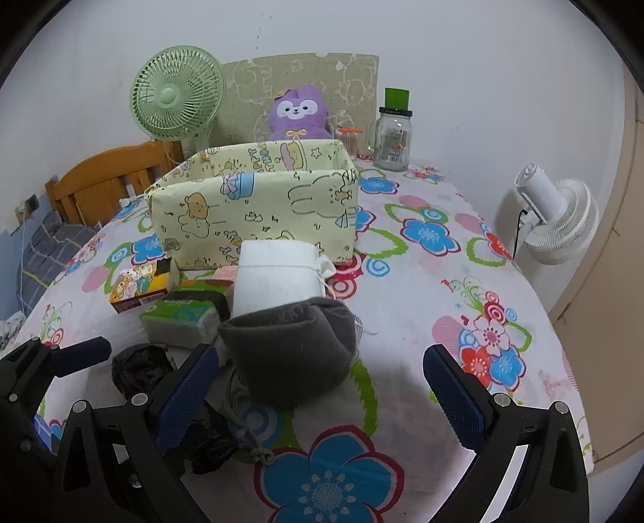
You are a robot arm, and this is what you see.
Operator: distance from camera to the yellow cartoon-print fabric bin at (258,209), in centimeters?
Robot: 19.6 centimeters
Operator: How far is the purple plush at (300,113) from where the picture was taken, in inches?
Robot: 17.9 inches
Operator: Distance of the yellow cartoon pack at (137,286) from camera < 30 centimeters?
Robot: yes
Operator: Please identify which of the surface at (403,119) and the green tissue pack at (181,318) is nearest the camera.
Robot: the green tissue pack at (181,318)
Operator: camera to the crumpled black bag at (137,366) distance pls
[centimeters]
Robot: 12.6 centimeters
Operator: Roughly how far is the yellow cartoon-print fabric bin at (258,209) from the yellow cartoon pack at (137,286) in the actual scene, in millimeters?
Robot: 141 millimeters
